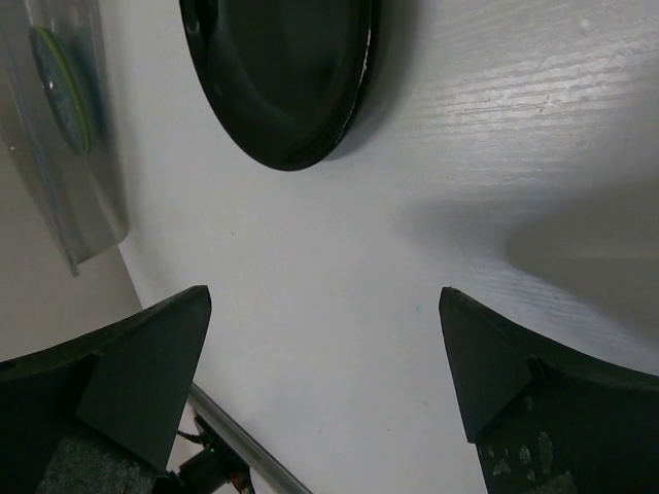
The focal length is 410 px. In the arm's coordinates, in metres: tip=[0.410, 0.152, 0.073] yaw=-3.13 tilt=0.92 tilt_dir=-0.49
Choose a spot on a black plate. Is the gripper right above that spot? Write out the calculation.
Black plate: pixel (282, 64)
Where the gripper would land: (421, 248)
Gap right in the image ≈ -0.090 m
Gap up in the image ≈ 0.072 m
Image right, in the arm's axes = (cos(yaw), sin(yaw)) = (cos(-3.13), sin(-3.13)) = (-1.000, -0.012)
Image up, in the arm's axes = (-sin(yaw), cos(yaw)) = (0.012, -1.000)
Move = gap right * image right + gap up * image up = -0.090 * (-1.000, -0.012) + 0.072 * (0.012, -1.000) = (0.091, -0.071) m
Target = tip + move = (0.410, 0.152) + (0.091, -0.071) = (0.501, 0.081) m
Distance to move = sqrt(0.091^2 + (-0.071)^2) = 0.115 m
Lined up (within 0.02 m)? 0.115 >= 0.02, so no
